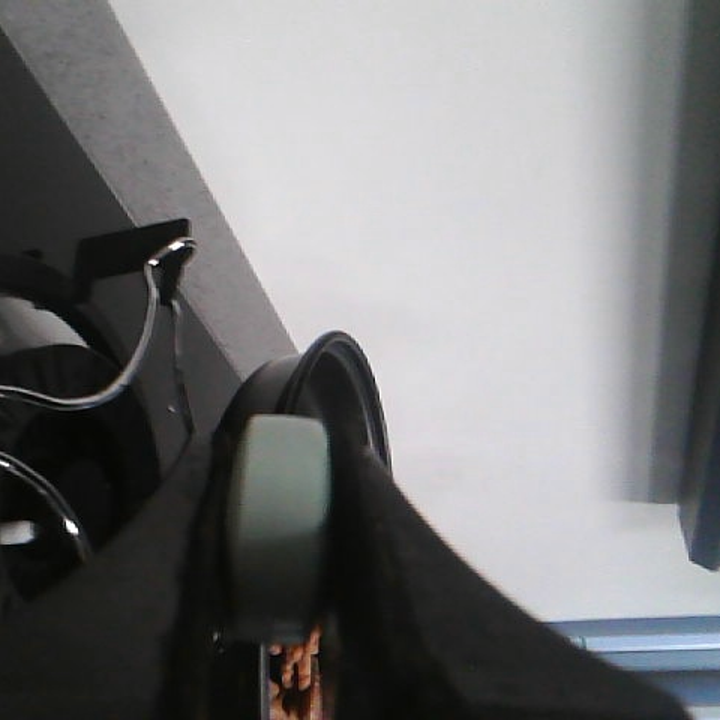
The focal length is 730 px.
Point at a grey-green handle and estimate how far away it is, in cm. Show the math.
Pixel: (276, 510)
Edges: (267, 643), (283, 414)
Span in the image = √((283 − 267)² + (643 − 414)²) = 230 px
Physical span ≈ 3.3 cm
Depth = focal length × physical span ÷ span in the image = 730 × 3.3 ÷ 230 = 10.5 cm
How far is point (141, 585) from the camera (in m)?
0.07
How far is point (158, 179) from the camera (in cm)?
41.9
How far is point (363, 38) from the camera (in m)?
0.39
